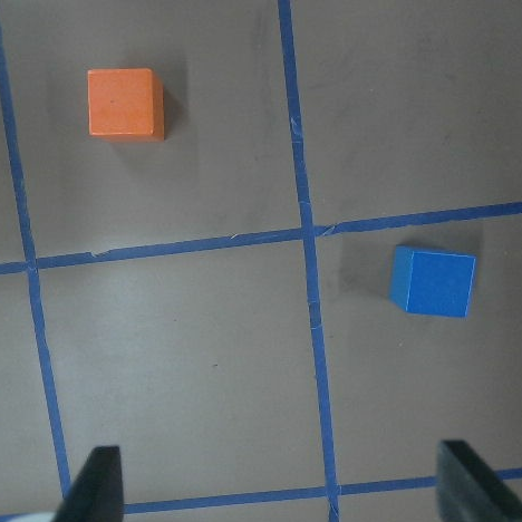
<question>What's the offset between my fingertips and the orange block at pixel x=125, y=95, per axis of my own frame in inches? Answer in JSON. Positive means right and down and forward.</question>
<answer>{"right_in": -3.8, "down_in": -6.3, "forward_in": 9.8}</answer>
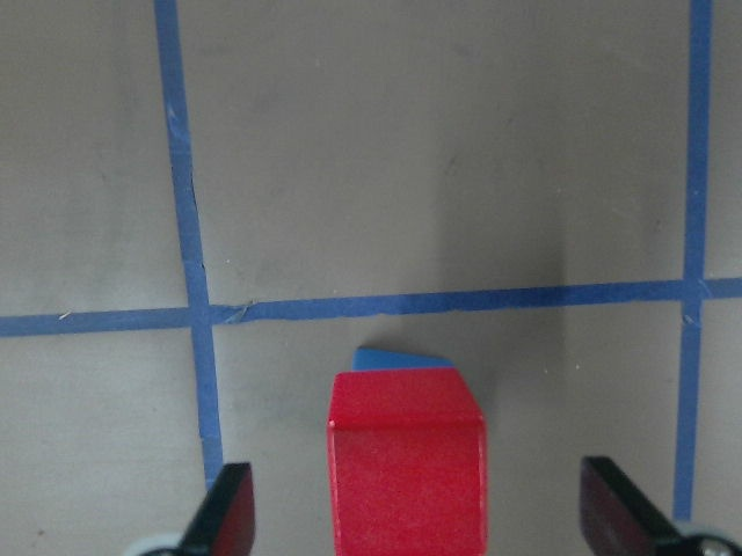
<question>What's the offset between my fingertips and the red block at pixel x=406, y=429, per axis of my own frame in inches? Answer in JSON. Count right and down and forward as positive.</question>
<answer>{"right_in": -0.1, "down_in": -0.4, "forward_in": 0.4}</answer>
